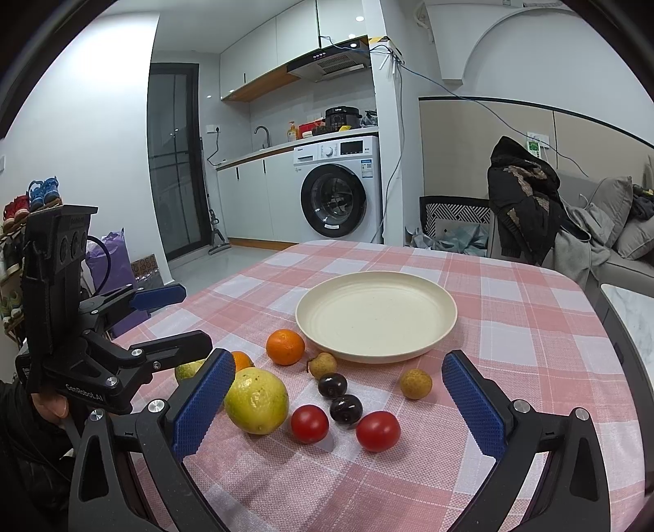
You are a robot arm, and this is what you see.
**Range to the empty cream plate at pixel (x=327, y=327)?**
Approximately 0.30 metres.

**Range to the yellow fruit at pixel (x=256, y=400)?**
Approximately 0.15 metres.

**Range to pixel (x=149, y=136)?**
Approximately 1.54 metres.

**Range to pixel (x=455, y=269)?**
Approximately 0.44 metres.

